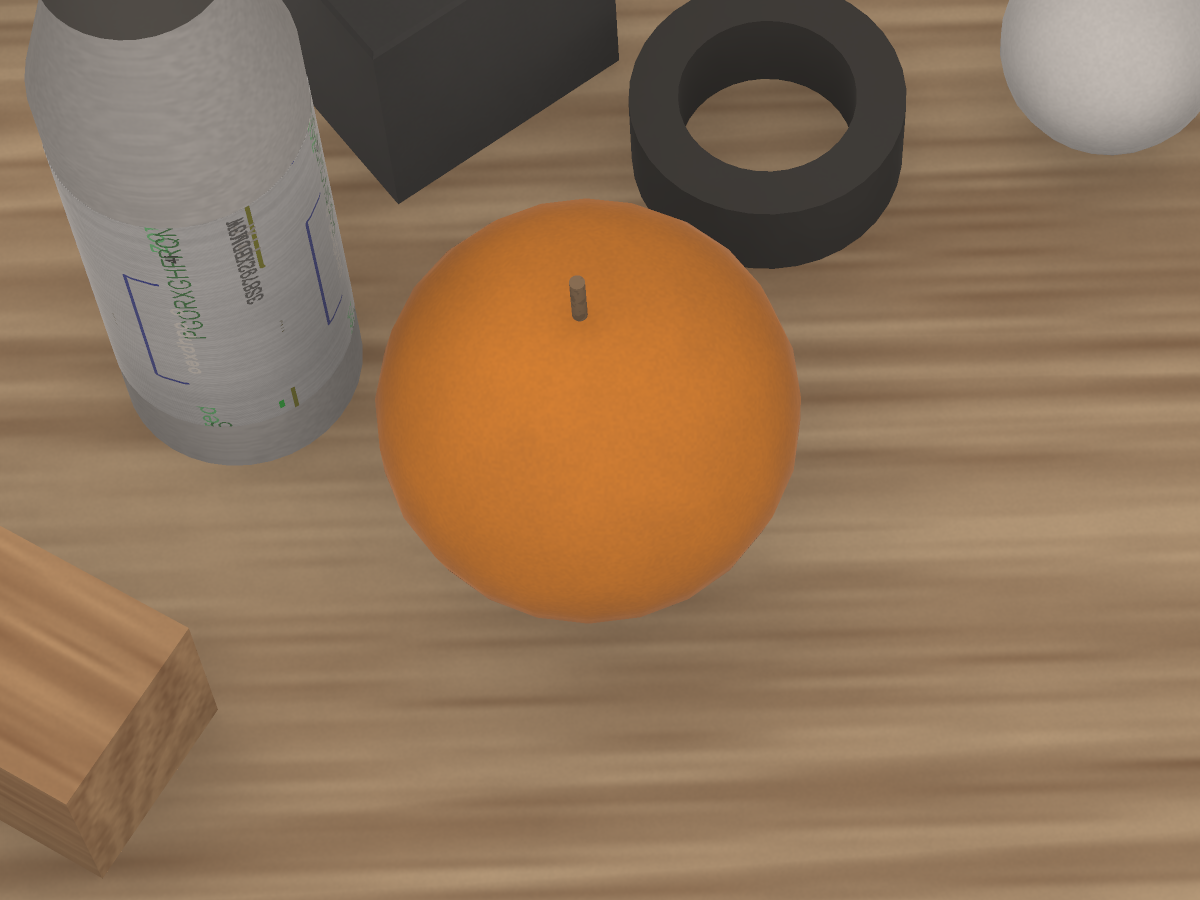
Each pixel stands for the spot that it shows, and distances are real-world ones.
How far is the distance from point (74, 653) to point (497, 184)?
130 millimetres

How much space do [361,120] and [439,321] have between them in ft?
0.255

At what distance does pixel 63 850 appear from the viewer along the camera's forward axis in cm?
56.2

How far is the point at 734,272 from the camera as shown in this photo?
1.805 feet

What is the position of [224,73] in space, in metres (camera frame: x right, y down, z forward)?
(-0.056, -0.056, 0.504)

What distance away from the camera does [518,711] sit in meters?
0.574

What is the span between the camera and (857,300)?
1.995ft

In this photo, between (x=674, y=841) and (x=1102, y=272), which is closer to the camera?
(x=674, y=841)

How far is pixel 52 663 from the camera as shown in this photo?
544mm

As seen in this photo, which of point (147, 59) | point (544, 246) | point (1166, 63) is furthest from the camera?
point (1166, 63)

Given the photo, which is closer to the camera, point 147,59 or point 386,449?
point 147,59

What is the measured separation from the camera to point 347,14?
1.908ft

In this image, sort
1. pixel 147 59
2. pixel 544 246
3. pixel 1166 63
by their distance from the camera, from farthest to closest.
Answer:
pixel 1166 63
pixel 544 246
pixel 147 59

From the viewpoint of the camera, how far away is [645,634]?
580mm

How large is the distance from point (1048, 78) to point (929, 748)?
12.1 cm

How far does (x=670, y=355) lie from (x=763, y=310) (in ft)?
0.082

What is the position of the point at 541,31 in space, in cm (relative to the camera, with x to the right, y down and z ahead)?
(-1.0, -7.5, 60.7)

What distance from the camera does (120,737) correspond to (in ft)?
1.776

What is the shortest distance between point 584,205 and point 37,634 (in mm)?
113

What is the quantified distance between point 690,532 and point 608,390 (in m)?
0.027

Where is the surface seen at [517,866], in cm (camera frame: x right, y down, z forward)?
(-1.4, 6.9, 56.2)

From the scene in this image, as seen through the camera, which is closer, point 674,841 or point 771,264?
point 674,841

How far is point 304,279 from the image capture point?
1.826ft
